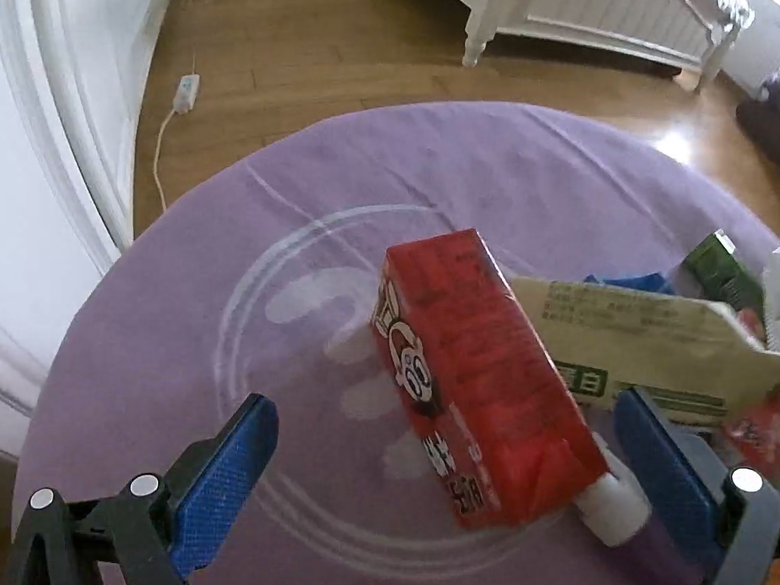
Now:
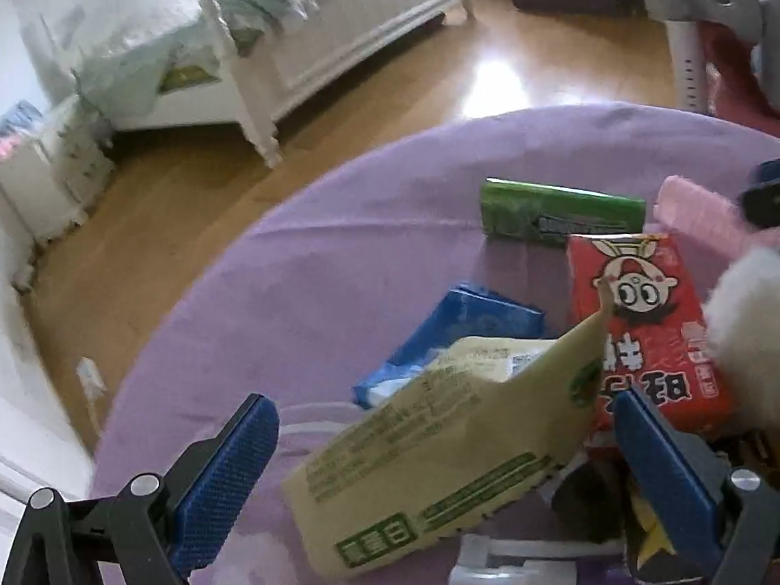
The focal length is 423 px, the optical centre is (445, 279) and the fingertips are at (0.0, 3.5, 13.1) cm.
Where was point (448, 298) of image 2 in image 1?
[655, 276]
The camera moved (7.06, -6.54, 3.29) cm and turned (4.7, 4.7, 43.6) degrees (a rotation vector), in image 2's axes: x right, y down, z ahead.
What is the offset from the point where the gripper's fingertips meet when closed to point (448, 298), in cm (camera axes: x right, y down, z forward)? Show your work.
In image 1: (655, 276)
Lens distortion: too large to triangulate
Depth: about 18.5 cm
Right of the camera = (x - centre x) * depth / focal length = (448 - 445) * 18.5 / 423 = 0.1 cm
Down from the camera = (y - centre y) * depth / focal length = (298 - 279) * 18.5 / 423 = 0.8 cm
Offset = (right, down, depth) - fingertips = (0.1, 0.8, 18.5) - (0.0, 3.5, 13.1) = (0.1, -2.7, 5.4) cm
Would the fingertips close on that exact spot? no
